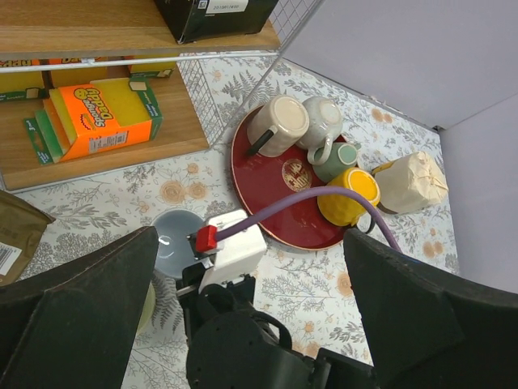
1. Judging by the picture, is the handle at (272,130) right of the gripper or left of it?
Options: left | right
right
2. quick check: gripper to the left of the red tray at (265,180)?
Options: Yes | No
Yes
